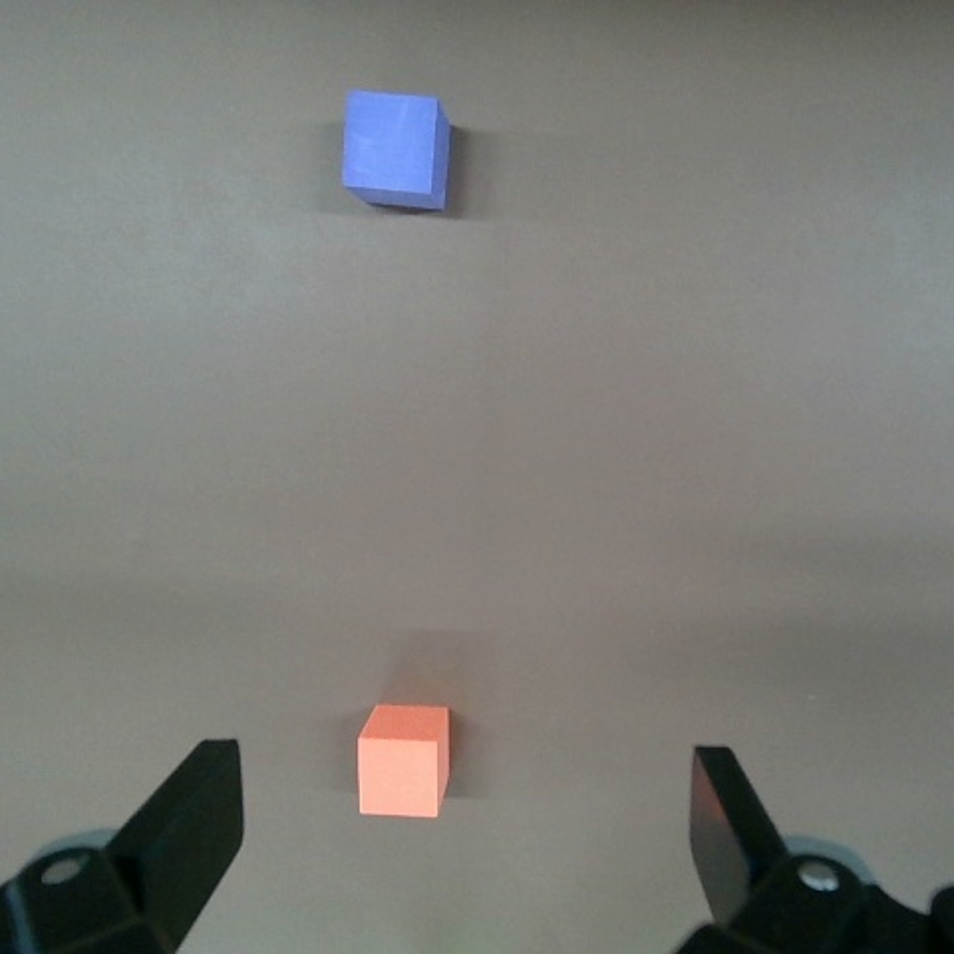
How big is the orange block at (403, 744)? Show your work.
Physical size ≈ 8.2 cm
Opposite edges: (403, 706), (403, 815)
Size in the image = 815 − 706 = 109 px
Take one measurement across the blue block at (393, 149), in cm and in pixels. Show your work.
Physical size ≈ 6.8 cm
Opposite edges: (345, 147), (448, 153)
Size in the image = √((448 − 345)² + (153 − 147)²) = 103 px
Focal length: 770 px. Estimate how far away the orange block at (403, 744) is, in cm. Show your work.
Depth = focal length × physical size ÷ size in the image = 770 × 8.2 ÷ 109 = 57.9 cm
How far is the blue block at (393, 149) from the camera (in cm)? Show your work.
Depth = focal length × physical size ÷ size in the image = 770 × 6.8 ÷ 103 = 50.8 cm
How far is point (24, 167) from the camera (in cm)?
56.8
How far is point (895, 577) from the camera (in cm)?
59.6
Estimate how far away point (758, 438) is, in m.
0.581
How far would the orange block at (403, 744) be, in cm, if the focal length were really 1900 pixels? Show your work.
Depth = focal length × physical size ÷ size in the image = 1900 × 8.2 ÷ 109 = 142.9 cm
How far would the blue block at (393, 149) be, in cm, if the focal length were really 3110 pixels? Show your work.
Depth = focal length × physical size ÷ size in the image = 3110 × 6.8 ÷ 103 = 205.3 cm
